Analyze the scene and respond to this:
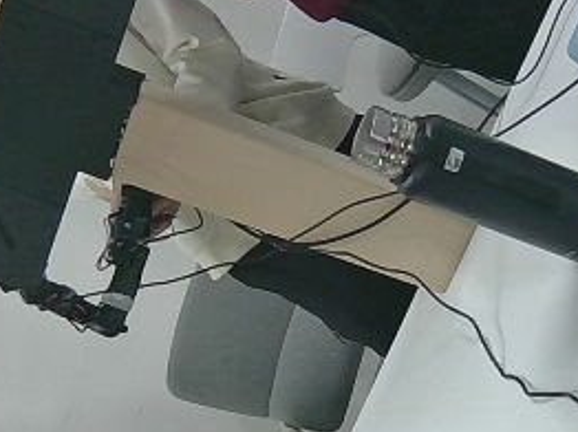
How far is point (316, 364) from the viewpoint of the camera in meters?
2.281

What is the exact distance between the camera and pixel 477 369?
1.001m

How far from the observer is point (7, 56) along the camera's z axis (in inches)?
40.87

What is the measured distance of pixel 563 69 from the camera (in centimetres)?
105.3

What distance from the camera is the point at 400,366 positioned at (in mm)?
1216

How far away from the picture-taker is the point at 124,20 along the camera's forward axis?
40.91 inches

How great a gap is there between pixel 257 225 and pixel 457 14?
1.658ft

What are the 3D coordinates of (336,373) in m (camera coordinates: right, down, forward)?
(0.107, 0.355, 2.291)

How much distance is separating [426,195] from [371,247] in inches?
12.93

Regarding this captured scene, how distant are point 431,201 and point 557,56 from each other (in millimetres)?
352

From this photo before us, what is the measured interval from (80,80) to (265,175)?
8.25 inches

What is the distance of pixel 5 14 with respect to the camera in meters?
1.024

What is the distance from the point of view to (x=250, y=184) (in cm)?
110.4

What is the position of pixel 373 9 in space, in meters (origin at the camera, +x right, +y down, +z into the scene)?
(0.118, -0.284, 1.442)

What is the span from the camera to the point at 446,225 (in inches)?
44.61

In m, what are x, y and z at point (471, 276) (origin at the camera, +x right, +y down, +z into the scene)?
(0.198, 0.066, 1.102)
